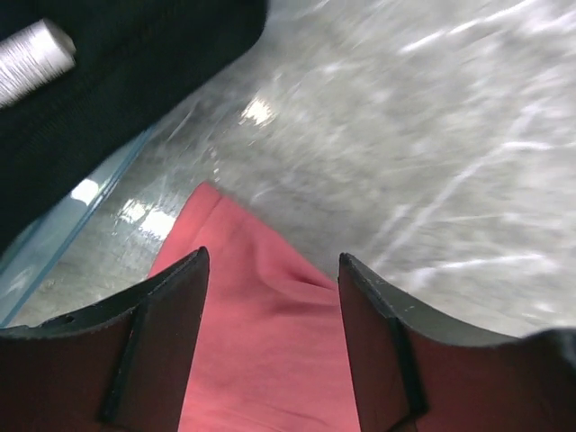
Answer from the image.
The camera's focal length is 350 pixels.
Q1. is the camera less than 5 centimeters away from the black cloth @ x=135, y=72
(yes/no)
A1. No.

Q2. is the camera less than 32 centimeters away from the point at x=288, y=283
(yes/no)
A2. Yes.

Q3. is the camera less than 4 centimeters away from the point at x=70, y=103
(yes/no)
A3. No.

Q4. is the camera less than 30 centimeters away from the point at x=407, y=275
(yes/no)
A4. Yes.

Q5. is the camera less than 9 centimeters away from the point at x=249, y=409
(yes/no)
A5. No.

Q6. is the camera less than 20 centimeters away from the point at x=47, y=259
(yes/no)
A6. Yes.

